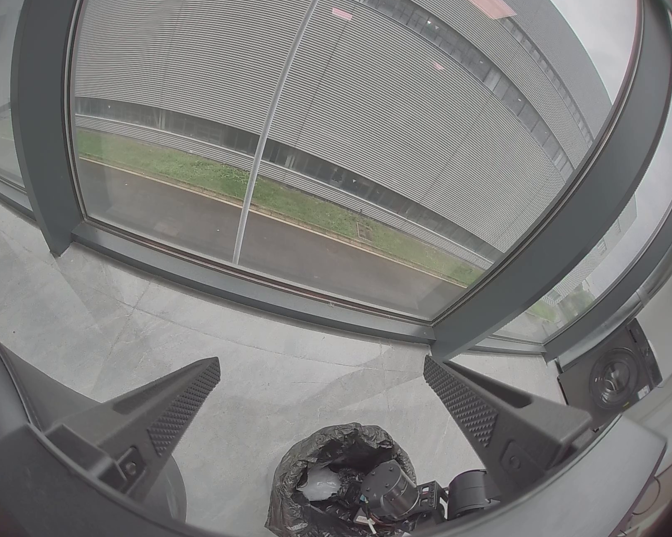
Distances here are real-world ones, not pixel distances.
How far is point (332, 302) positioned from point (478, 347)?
83.1 centimetres

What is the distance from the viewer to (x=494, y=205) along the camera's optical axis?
1.630 feet

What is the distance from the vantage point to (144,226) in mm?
482

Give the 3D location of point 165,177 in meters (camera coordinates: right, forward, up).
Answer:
(-0.408, 0.398, 0.216)

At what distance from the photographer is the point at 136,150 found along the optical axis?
1.107 ft

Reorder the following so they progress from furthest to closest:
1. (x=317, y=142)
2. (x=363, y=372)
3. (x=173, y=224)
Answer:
(x=363, y=372) > (x=173, y=224) > (x=317, y=142)

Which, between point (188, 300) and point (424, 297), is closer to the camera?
point (188, 300)

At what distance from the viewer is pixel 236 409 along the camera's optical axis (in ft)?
1.374

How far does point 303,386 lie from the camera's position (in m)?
0.531

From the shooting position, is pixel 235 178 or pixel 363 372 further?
pixel 363 372

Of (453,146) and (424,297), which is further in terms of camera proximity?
(424,297)

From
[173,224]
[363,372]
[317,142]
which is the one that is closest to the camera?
[317,142]

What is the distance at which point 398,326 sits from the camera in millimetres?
778

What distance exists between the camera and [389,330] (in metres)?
0.747

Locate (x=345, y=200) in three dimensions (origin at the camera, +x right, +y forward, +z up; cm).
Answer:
(2.3, 48.3, 15.6)

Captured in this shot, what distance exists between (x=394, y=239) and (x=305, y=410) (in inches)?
19.79

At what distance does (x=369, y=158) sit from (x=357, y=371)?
0.587 m

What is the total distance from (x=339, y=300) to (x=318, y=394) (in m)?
0.300

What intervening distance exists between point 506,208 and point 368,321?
0.553 meters

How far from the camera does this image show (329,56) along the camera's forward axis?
274mm

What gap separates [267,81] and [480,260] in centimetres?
75.7

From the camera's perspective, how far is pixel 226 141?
367mm

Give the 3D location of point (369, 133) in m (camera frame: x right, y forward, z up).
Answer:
(0.069, 0.379, 0.265)
